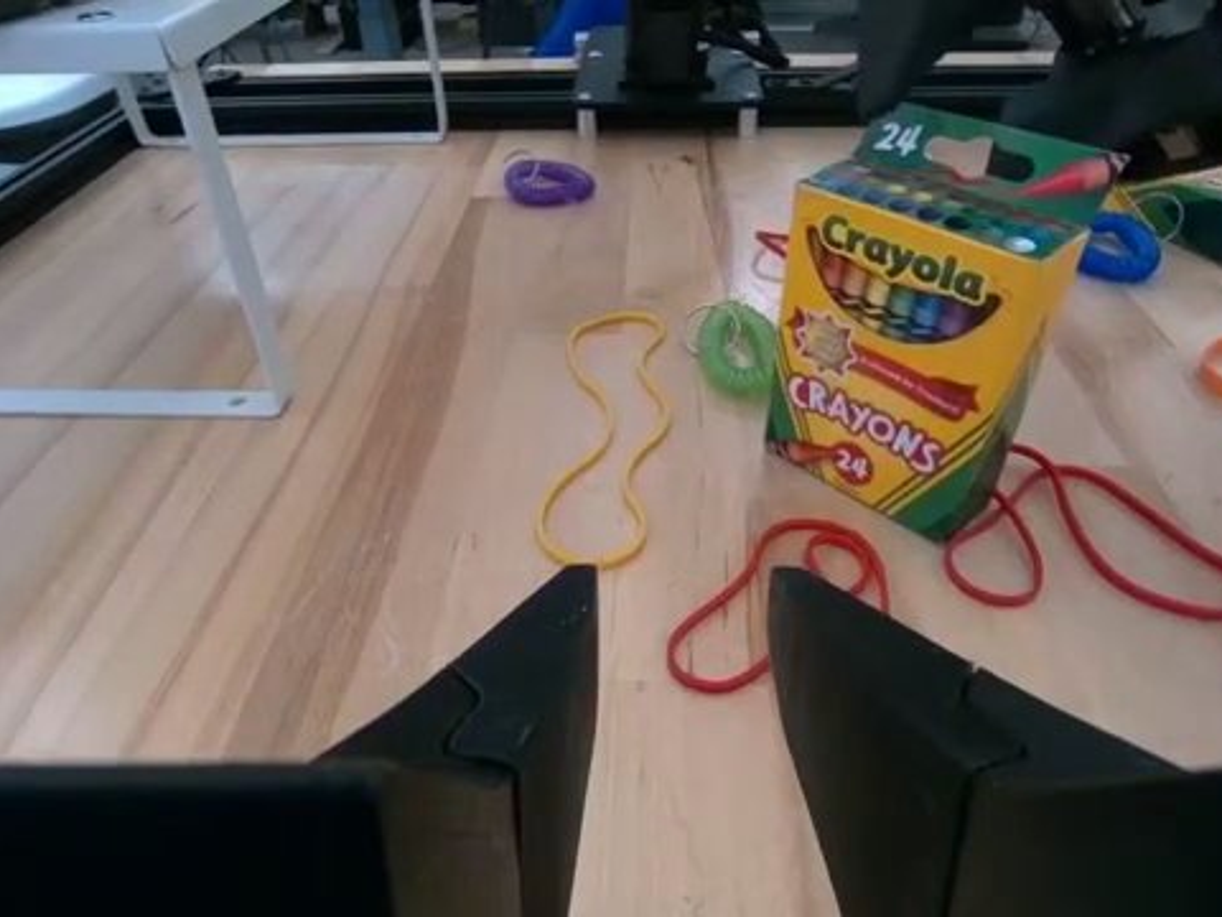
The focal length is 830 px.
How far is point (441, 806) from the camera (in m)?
0.04
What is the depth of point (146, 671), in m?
0.23
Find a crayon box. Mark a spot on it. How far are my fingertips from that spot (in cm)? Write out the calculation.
Where the fingertips would meet: at (688, 610), depth ≈ 11.0 cm
Crayon box: at (938, 243), depth ≈ 20.9 cm
Forward = object depth - fingertip depth = 20.9 - 11.0 = 9.9 cm
Right of the fingertips ≈ 7.3 cm
Down from the fingertips ≈ -7.6 cm
Straight-line distance = √(forward² + right² + down²) = √(9.9² + 7.3² + (-7.6)²) = 14.5 cm
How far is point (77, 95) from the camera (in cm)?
148.1
